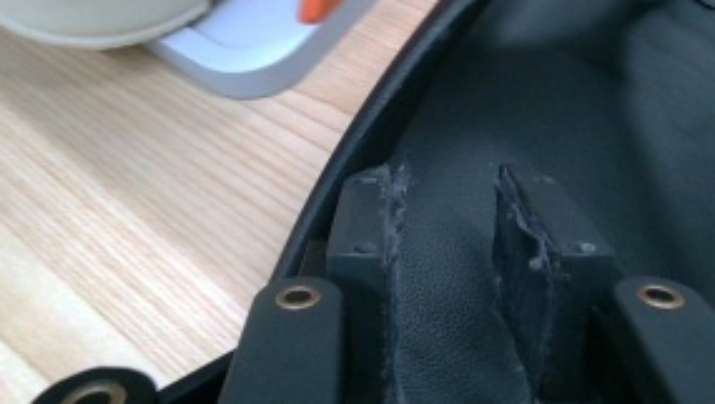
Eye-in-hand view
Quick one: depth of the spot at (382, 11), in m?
0.184 metres

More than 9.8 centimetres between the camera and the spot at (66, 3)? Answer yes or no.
yes

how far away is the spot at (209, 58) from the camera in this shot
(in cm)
16.8 centimetres

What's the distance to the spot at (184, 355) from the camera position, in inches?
5.5 inches

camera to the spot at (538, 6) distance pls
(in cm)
17.1 centimetres

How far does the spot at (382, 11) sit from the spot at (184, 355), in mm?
123 millimetres

